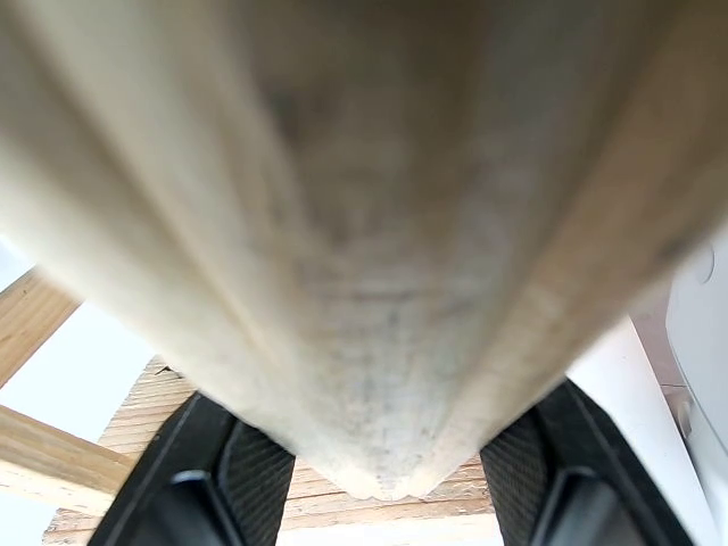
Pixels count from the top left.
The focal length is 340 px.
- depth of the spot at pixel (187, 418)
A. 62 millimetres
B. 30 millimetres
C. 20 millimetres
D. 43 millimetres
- A. 62 millimetres
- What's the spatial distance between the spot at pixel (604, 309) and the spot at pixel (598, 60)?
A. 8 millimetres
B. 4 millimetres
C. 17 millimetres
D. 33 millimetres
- D. 33 millimetres
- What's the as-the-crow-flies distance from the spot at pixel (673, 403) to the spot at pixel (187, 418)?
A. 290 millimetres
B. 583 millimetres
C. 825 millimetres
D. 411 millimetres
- A. 290 millimetres
